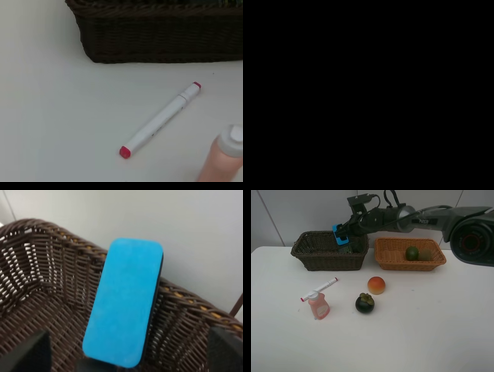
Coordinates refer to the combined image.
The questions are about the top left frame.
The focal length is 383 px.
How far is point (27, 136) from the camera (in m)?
0.444
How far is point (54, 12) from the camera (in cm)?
54.7
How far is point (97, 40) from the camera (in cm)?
46.1
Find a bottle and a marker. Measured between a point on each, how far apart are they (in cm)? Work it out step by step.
Bottle: at (217, 174), depth ≈ 35.0 cm
Marker: at (162, 119), depth ≈ 46.3 cm
Offset in the image plane ≈ 6.5 cm
Depth offset = 46.3 - 35.0 = 11.3 cm
Straight-line distance = sqrt(offset in the image plane^2 + depth offset^2) = sqrt(6.5^2 + 11.3^2) = 13.0 cm
